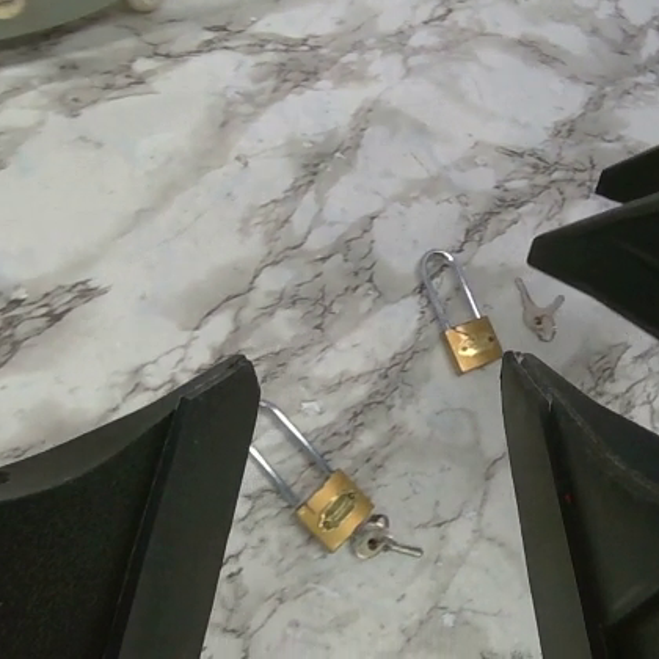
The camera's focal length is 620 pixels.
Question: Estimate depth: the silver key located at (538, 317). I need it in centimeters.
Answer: roughly 37.8 centimeters

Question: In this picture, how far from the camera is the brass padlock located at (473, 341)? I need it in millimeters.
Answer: roughly 344 millimeters

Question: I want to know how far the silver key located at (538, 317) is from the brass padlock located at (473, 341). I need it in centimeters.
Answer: roughly 5.7 centimeters

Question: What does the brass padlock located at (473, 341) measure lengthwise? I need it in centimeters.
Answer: roughly 7.7 centimeters

